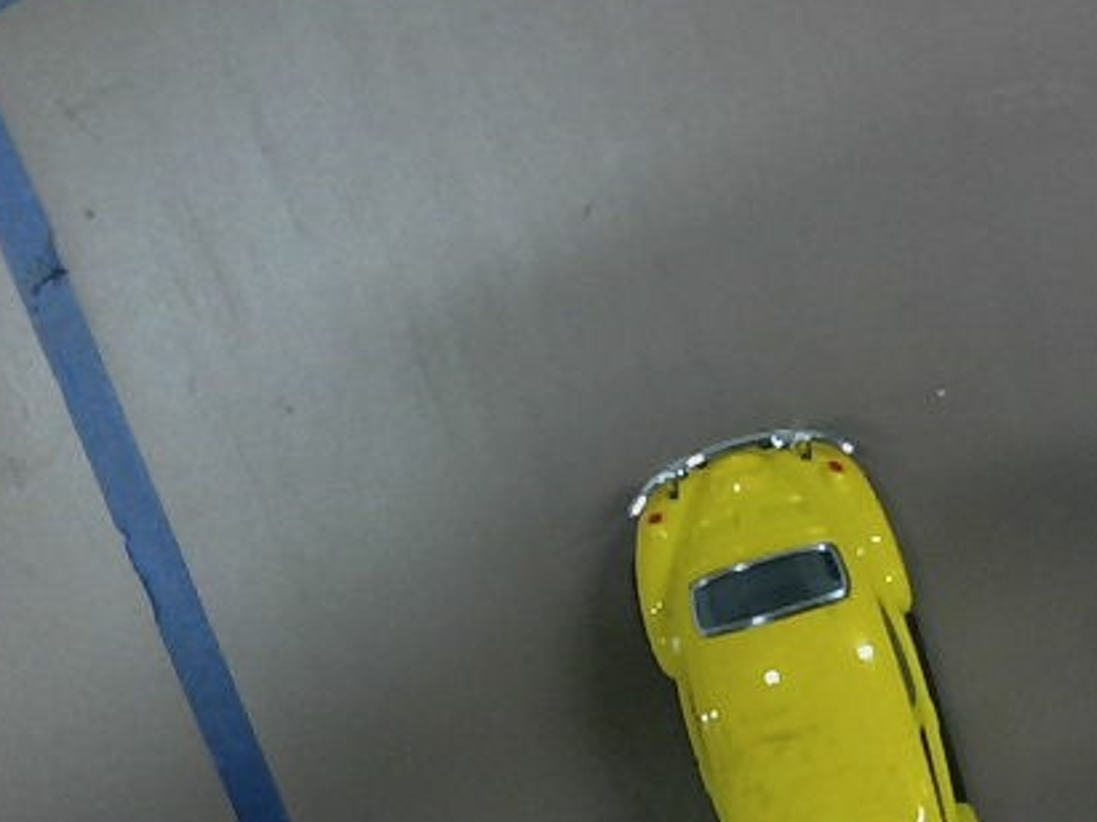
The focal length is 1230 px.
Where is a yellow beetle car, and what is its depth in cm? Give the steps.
Position in the image: (775, 593)
Edges: (699, 763), (930, 695)
Span in pixels = sqrt((930 - 699)**2 + (763 - 695)**2) = 241 px
Real span ~ 4.0 cm
Distance from the camera = focal length * real span / span in pixels = 1230 * 4.0 / 241 = 20.4 cm
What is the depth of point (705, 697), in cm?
20.6
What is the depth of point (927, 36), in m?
0.217
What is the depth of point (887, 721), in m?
0.202
